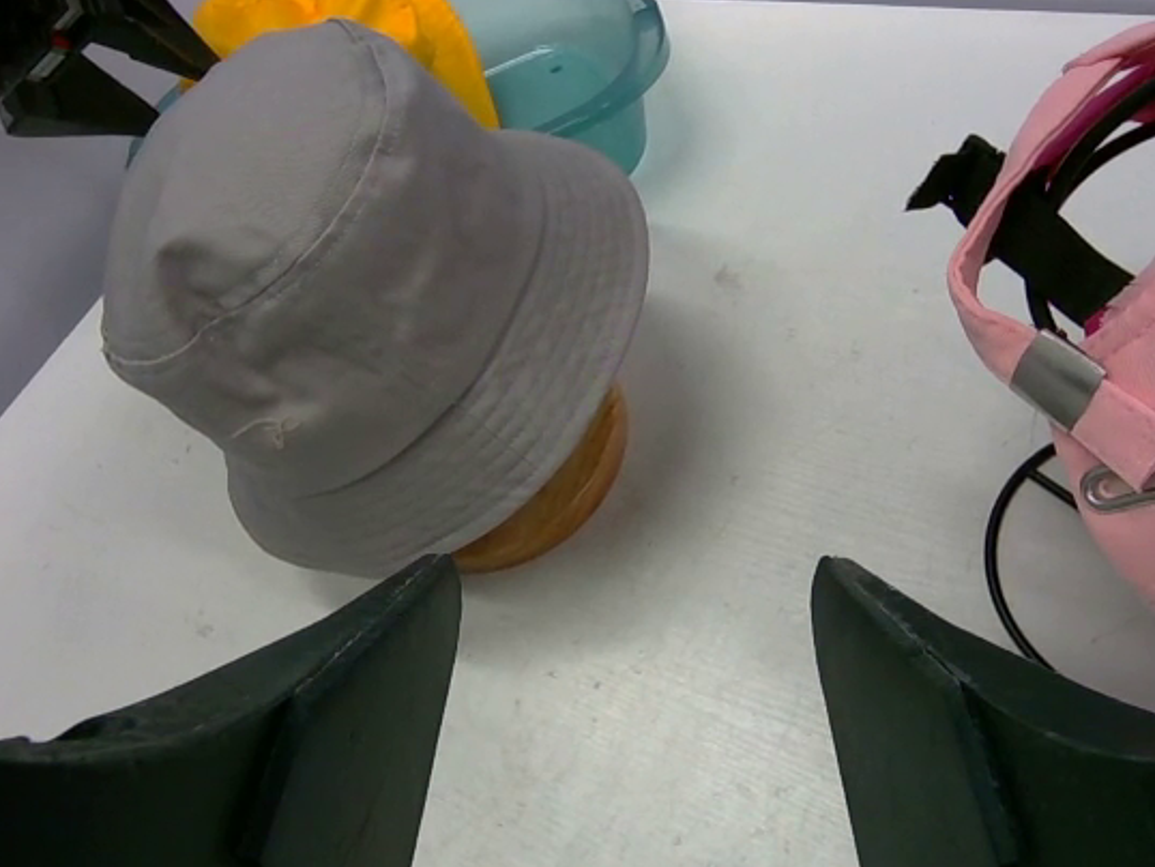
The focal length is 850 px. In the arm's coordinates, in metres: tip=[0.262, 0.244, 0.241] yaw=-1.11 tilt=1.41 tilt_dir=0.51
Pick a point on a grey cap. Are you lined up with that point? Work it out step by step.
Grey cap: at (374, 290)
Spot straight below the gripper: (790, 787)
Error right in the image ~ -0.106 m
Error up in the image ~ 0.135 m
Image right, in the arm's axes = (cos(yaw), sin(yaw)) = (cos(-1.11), sin(-1.11)) = (0.445, -0.896)
Image up, in the arm's axes = (-sin(yaw), cos(yaw)) = (0.896, 0.445)
Move = error right * image right + error up * image up = -0.106 * (0.445, -0.896) + 0.135 * (0.896, 0.445) = (0.074, 0.155) m
New position = tip + move = (0.262, 0.244) + (0.074, 0.155) = (0.336, 0.399) m
Length of the move = sqrt(0.074**2 + 0.155**2) = 0.172 m
Lined up (within 0.02 m)? 0.172 >= 0.02, so no
